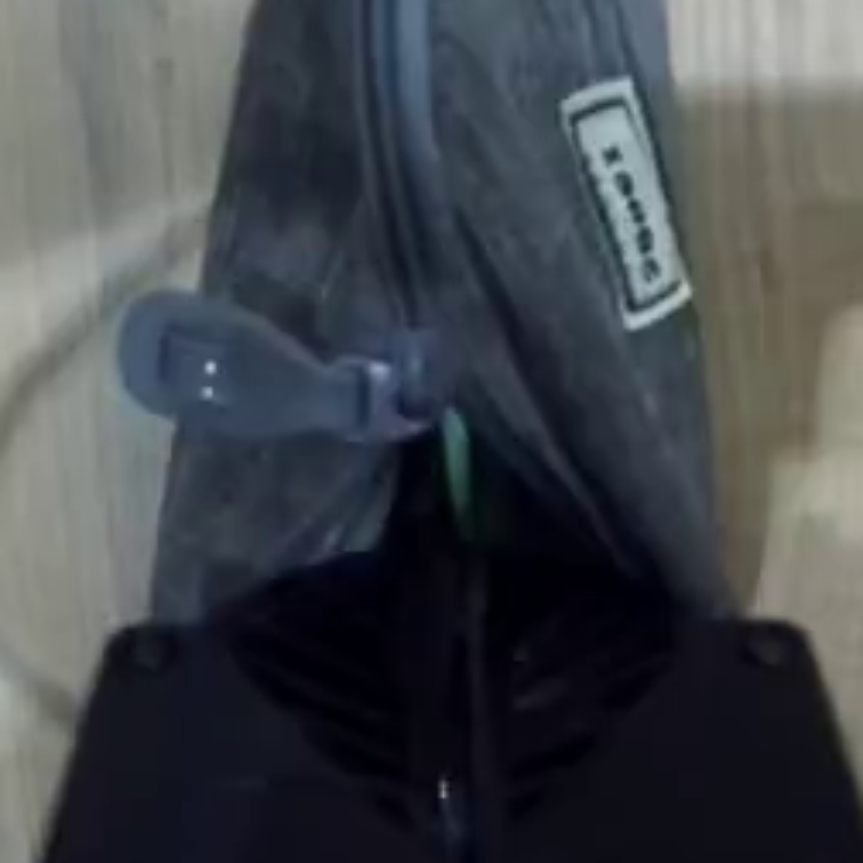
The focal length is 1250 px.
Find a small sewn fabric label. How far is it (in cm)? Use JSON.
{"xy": [604, 118], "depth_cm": 19.4}
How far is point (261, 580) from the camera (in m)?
0.18
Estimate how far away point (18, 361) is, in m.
0.26
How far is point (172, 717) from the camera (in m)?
0.16
